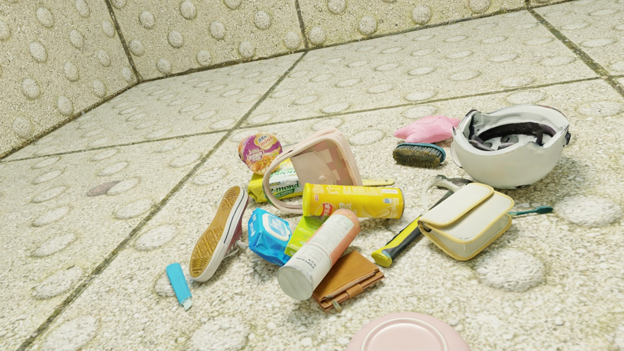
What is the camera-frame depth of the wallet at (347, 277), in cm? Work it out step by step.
Opposite edges: (316, 302), (370, 261)
True size across the view ~ 12.5 cm
Size in pixels = sqrt((370 - 316)**2 + (302 - 261)**2) = 68 px
Focal length ~ 450 px
Distance from the camera = focal length * true size / size in pixels = 450 * 12.5 / 68 = 82.7 cm
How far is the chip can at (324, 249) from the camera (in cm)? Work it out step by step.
Opposite edges: (349, 210), (286, 294)
True size across the view ~ 19.9 cm
Size in pixels = sqrt((349 - 286)**2 + (294 - 210)**2) = 105 px
Distance from the camera = focal length * true size / size in pixels = 450 * 19.9 / 105 = 85.3 cm
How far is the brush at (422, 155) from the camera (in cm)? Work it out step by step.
Opposite edges: (393, 151), (445, 157)
True size across the view ~ 14.0 cm
Size in pixels = sqrt((445 - 393)**2 + (157 - 151)**2) = 52 px
Distance from the camera = focal length * true size / size in pixels = 450 * 14.0 / 52 = 121.2 cm
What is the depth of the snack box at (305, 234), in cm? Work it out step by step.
Opposite edges: (323, 216), (288, 255)
True size across the view ~ 11.1 cm
Size in pixels = sqrt((323 - 288)**2 + (255 - 216)**2) = 52 px
Distance from the camera = focal length * true size / size in pixels = 450 * 11.1 / 52 = 96.1 cm
